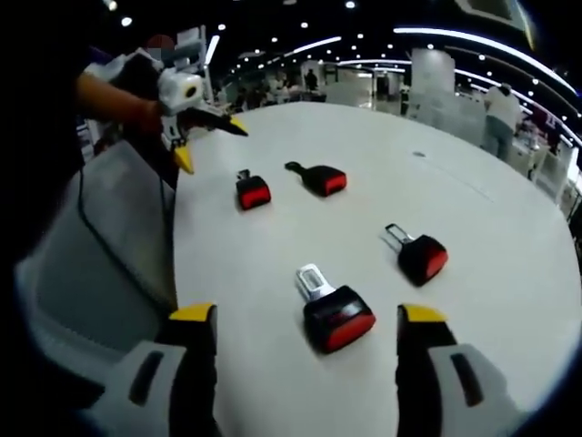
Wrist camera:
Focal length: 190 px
Seen from the camera, point (137, 172) lies at a depth of 11 inches.
Looking at point (183, 121) and point (197, 83), what sits nearer the lens is point (197, 83).
The camera sees point (319, 67) at a depth of 167 inches.
The estimated depth of point (217, 264) from the camera is 9 inches.
Of point (256, 67) and point (419, 320), the shallower in depth is point (419, 320).
The vector from point (319, 67) to point (419, 320) has a length of 245 inches.
